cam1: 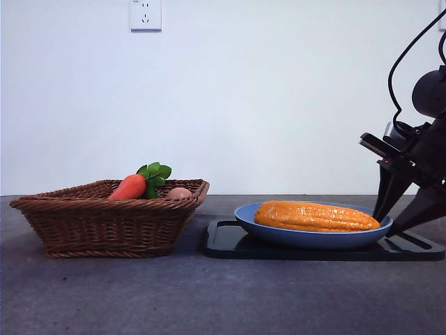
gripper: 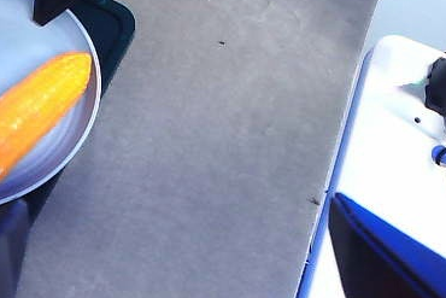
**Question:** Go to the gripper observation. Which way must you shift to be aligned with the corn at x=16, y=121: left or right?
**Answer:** left

